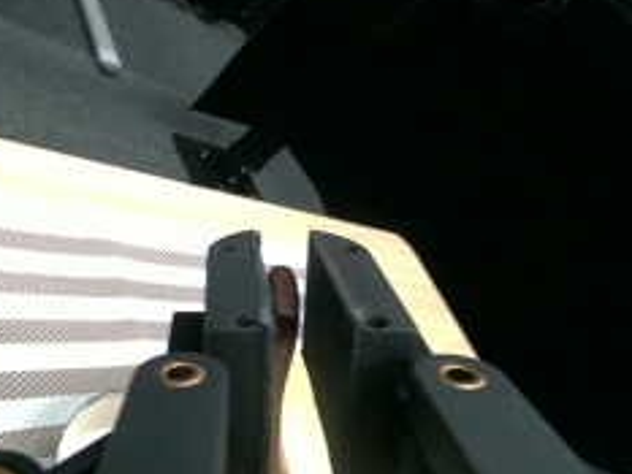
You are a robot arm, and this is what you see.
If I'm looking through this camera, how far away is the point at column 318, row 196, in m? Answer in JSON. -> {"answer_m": 1.89}
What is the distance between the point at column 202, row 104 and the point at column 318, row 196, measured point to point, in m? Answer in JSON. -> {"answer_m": 0.50}
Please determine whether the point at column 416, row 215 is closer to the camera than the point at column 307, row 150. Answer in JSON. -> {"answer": true}
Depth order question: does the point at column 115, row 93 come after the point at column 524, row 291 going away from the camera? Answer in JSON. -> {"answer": true}
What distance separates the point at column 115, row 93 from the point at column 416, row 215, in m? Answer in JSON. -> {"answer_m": 0.93}
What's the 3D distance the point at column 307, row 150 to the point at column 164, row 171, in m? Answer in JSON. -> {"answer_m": 0.46}
